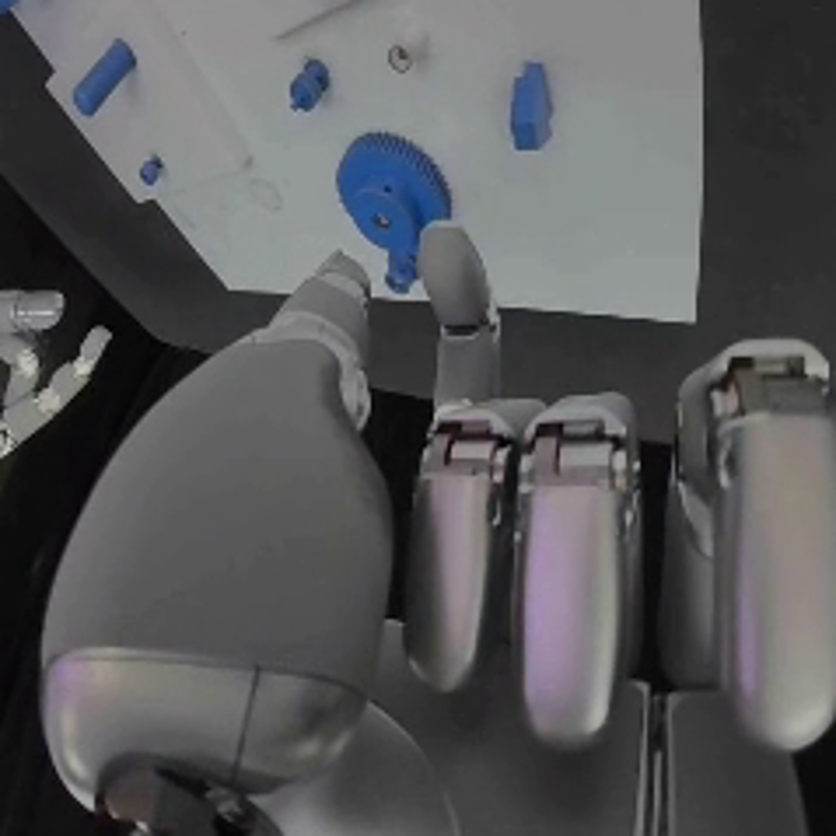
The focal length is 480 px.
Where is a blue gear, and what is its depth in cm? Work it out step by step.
Location: (386, 180)
Edge pixels: (360, 227), (442, 180)
Size in the image = sqrt((442 - 360)^2 + (227 - 180)^2) = 95 px
Actual size ≈ 4.7 cm
Depth = focal length * actual size / size in the image = 480 * 4.7 / 95 = 23.7 cm
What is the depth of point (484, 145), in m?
0.199
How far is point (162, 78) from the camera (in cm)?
22.7
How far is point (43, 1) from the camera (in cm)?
22.1
